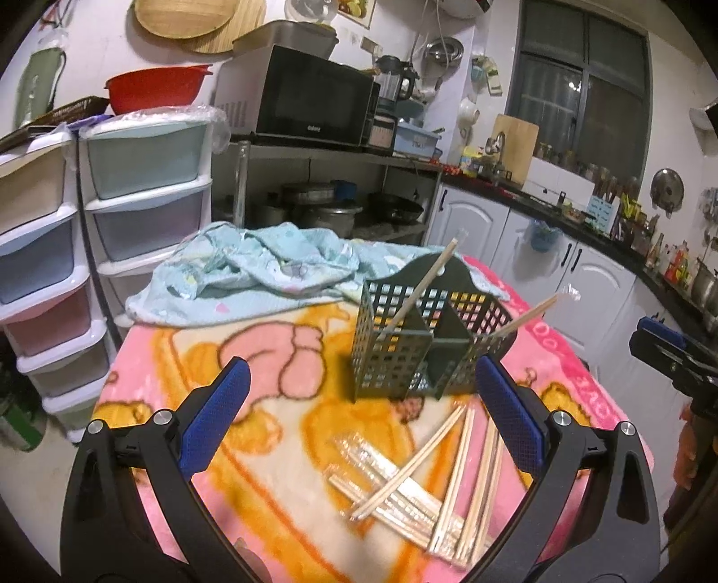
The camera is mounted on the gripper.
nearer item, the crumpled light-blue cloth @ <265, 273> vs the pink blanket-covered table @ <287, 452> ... pink blanket-covered table
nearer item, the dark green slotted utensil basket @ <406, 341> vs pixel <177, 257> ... dark green slotted utensil basket @ <406, 341>
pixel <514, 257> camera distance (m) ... 1.317
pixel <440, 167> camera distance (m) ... 1.352
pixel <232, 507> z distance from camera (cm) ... 16.1
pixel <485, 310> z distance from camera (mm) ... 335
